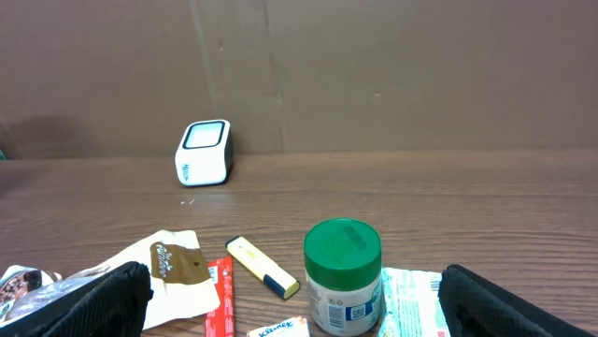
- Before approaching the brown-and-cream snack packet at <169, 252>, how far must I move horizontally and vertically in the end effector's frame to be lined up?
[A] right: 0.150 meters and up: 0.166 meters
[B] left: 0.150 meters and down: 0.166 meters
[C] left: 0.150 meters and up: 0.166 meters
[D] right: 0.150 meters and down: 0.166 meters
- [B]
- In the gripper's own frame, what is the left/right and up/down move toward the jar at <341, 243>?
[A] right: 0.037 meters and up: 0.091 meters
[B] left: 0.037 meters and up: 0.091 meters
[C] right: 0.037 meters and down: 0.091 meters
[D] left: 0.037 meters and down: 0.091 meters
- [C]
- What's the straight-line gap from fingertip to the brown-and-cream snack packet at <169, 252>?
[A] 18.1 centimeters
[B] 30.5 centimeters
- [B]
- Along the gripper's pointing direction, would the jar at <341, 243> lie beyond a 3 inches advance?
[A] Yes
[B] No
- [A]
